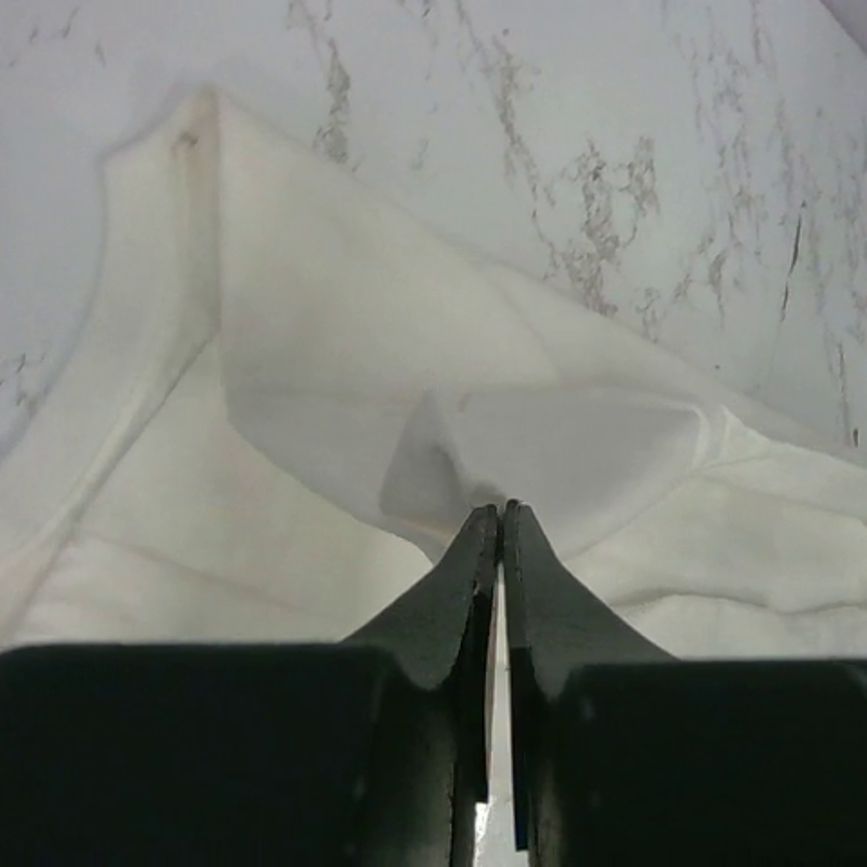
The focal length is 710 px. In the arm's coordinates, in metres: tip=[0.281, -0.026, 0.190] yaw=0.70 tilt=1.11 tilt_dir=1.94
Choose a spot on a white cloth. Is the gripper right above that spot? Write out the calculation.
White cloth: at (286, 335)
Spot straight below the gripper: (269, 526)
Gap right in the image ≈ 0.002 m
Gap up in the image ≈ 0.081 m
Image right, in the arm's axes = (cos(yaw), sin(yaw)) = (cos(0.70), sin(0.70)) = (0.765, 0.644)
Image up, in the arm's axes = (-sin(yaw), cos(yaw)) = (-0.644, 0.765)
Move = gap right × image right + gap up × image up = 0.002 × (0.765, 0.644) + 0.081 × (-0.644, 0.765) = (-0.051, 0.063) m
Target = tip + move = (0.281, -0.026) + (-0.051, 0.063) = (0.230, 0.037) m
Distance to move = √((-0.051)² + 0.063²) = 0.081 m
Lined up (within 0.02 m)? 0.081 ≥ 0.02, so no
